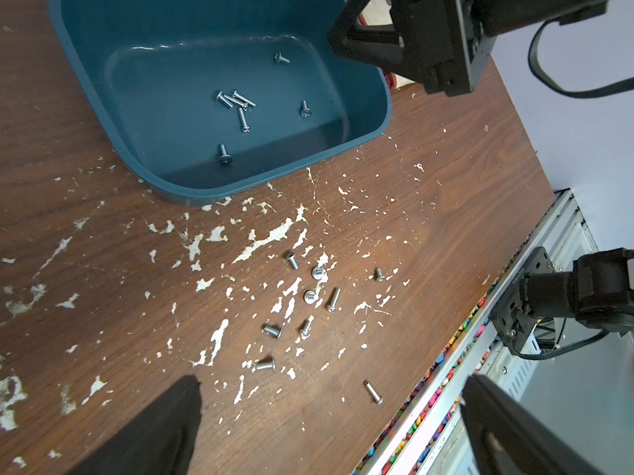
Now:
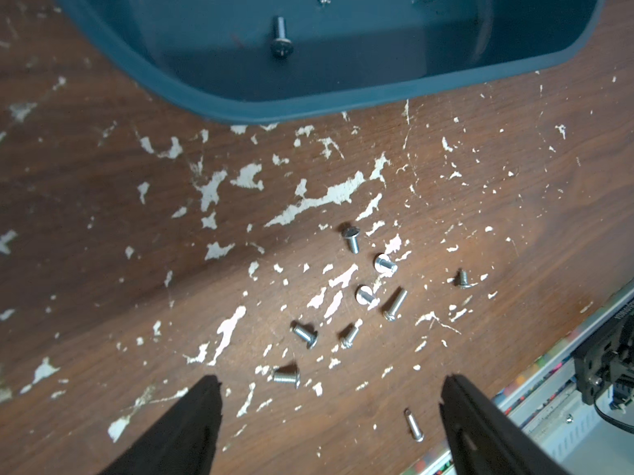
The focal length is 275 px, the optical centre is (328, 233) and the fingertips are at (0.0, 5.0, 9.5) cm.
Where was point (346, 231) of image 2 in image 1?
[287, 256]
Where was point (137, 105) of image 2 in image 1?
[145, 206]
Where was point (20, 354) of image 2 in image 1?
[81, 375]
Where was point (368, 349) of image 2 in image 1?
[322, 337]
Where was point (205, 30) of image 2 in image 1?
[180, 159]
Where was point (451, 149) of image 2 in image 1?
[346, 193]
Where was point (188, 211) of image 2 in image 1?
[181, 262]
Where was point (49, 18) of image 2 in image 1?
[94, 172]
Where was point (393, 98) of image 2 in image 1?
[296, 168]
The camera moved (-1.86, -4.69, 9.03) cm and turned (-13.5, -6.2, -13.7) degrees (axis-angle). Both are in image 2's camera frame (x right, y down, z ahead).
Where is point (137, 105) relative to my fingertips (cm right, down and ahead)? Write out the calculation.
Match in image 1: (145, 206)
Lens distortion: small
With the camera's turn undone = (145, 206) rotated by (13.5, 6.2, 13.7) degrees = (193, 102)
Shift in x = 193 - 137 = 56 px
Pixels from centre = 193 - 328 = -135 px
Depth = (focal length · move right - pixels from centre · move ahead) / shift = (275 · (-1.86) - (-135) · 9.03) / 56 = (-511.5 - (-1219.05)) / 56 = 707.55 / 56 = 12.6 cm
Right of the camera ≈ -8.7 cm
Down from the camera ≈ -5.5 cm
From the fingertips = (right, down, depth) - fingertips = (-8.7, -5.5, 12.6) - (0.0, 5.0, 9.5) = (-8.7, -10.5, 3.1) cm
If I closed now, would that point be between the fingertips? no
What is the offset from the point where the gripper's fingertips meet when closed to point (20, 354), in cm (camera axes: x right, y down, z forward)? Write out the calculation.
Match in image 1: (81, 375)
Lens distortion: small
With the camera's turn undone = (81, 375) rotated by (13.5, 6.2, 13.7) degrees = (127, 244)
Shift in y = 244 - 354 = -110 px
Pixels from centre = 244 - 233 = 11 px
Depth = (focal length · move down - pixels from centre · move ahead) / shift = (275 · (-4.69) - 11 · 9.03) / (-110) = (-1289.75 - 99.33) / (-110) = -1389.08 / (-110) = 12.6 cm
Right of the camera ≈ -14.2 cm
Down from the camera ≈ 5.2 cm
From the fingertips = (right, down, depth) - fingertips = (-14.2, 5.2, 12.6) - (0.0, 5.0, 9.5) = (-14.2, 0.2, 3.1) cm
If I closed now, would that point be between the fingertips? no
